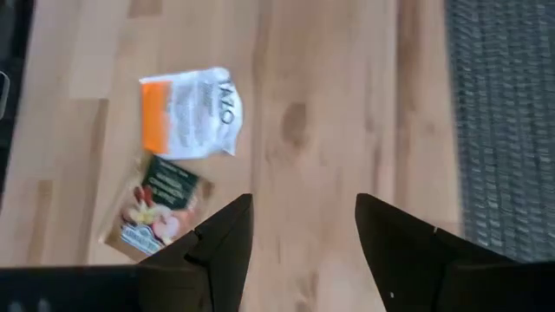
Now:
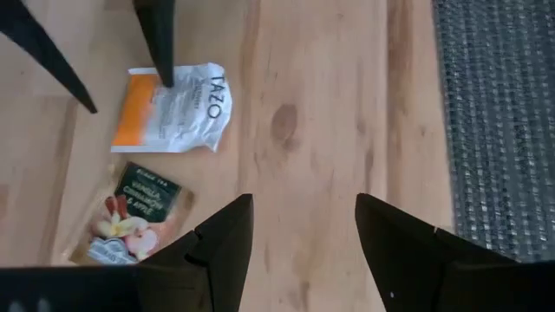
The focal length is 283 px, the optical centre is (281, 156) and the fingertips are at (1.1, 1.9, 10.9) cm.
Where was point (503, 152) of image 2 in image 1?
[514, 148]
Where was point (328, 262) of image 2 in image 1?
[336, 253]
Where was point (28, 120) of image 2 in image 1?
[65, 121]
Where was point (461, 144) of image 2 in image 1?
[471, 140]
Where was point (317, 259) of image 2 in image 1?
[326, 251]
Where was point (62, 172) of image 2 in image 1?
[96, 165]
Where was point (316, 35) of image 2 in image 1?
[325, 36]
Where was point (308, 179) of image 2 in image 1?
[317, 174]
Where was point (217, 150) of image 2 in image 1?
[234, 153]
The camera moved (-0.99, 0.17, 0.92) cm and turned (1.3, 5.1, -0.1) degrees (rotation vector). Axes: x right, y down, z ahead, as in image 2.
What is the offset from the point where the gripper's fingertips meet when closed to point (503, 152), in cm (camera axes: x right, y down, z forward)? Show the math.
In image 1: (514, 148)
Lens distortion: small
Corrected for the turn = (514, 148) rotated by (-1.3, -5.1, 0.1) degrees = (474, 155)
Disparity in x = 474 - 503 = -29 px
Pixels from centre = 474 - 281 = 193 px
Depth = (focal length * move right - pixels from centre * move ahead) / disparity = (283 * (-0.99) - 193 * 0.92) / (-29) = (-280.17 - 177.56) / (-29) = -457.73 / (-29) = 15.8 cm
Right of the camera: about 12.6 cm
Down from the camera: about -0.2 cm
Offset = (right, down, depth) - fingertips = (12.6, -0.2, 15.8) - (1.1, 1.9, 10.9) = (11.5, -2.1, 4.9) cm
Is that point where the fingertips would close? no
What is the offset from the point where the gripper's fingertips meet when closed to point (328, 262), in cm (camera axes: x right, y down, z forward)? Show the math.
In image 1: (336, 253)
Lens distortion: small
Corrected for the turn = (336, 253) rotated by (-1.3, -5.1, 0.1) degrees = (310, 259)
Disparity in x = 310 - 328 = -18 px
Pixels from centre = 310 - 281 = 29 px
Depth = (focal length * move right - pixels from centre * move ahead) / disparity = (283 * (-0.99) - 29 * 0.92) / (-18) = (-280.17 - 26.68) / (-18) = -306.85 / (-18) = 17.0 cm
Right of the camera = (x - centre x) * depth / focal length = (328 - 281) * 17.0 / 283 = 2.8 cm
Down from the camera = (y - centre y) * depth / focal length = (262 - 156) * 17.0 / 283 = 6.4 cm
Offset = (right, down, depth) - fingertips = (2.8, 6.4, 17.0) - (1.1, 1.9, 10.9) = (1.7, 4.5, 6.1) cm
Is that point where the fingertips would close? no
